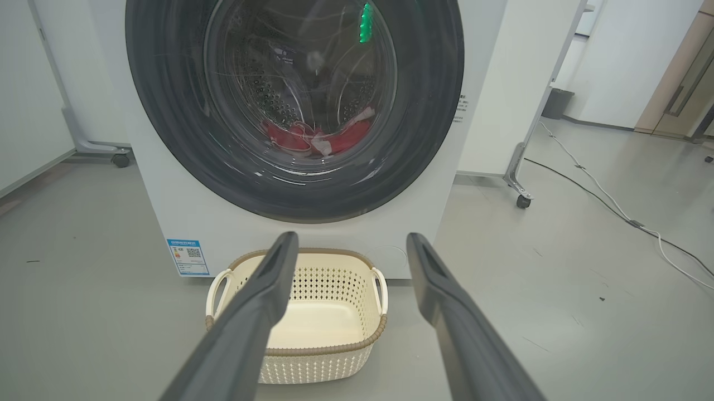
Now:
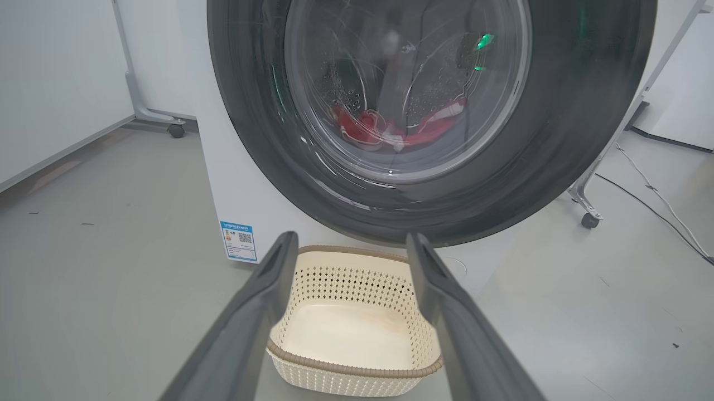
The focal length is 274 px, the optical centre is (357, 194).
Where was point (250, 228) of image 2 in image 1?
[197, 242]
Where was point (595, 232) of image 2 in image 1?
[529, 211]
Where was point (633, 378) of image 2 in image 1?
[566, 332]
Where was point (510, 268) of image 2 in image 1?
[454, 252]
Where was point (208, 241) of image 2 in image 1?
[161, 264]
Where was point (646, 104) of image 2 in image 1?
[571, 94]
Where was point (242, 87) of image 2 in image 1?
[171, 111]
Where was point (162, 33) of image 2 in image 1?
[98, 65]
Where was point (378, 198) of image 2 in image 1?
[311, 198]
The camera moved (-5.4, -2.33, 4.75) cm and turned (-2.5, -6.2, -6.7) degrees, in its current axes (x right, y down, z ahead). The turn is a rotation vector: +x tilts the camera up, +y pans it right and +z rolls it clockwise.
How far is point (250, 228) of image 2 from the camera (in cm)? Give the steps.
In image 1: (197, 242)
Lens distortion: small
Corrected for the turn = (197, 242) rotated by (2.5, 6.2, 6.7) degrees = (232, 211)
Disparity in x = 232 - 250 = -18 px
Pixels from centre = 232 - 357 = -125 px
Depth = (focal length × move right - pixels from centre × move ahead) / disparity = (274 × (-5.4) - (-125) × 4.75) / (-18) = (-1479.6 - (-593.75)) / (-18) = -885.85 / (-18) = 49.2 cm
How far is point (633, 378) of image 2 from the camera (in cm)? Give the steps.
In image 1: (566, 332)
Lens distortion: too large to triangulate
Estimated depth ≈ 48.2 cm
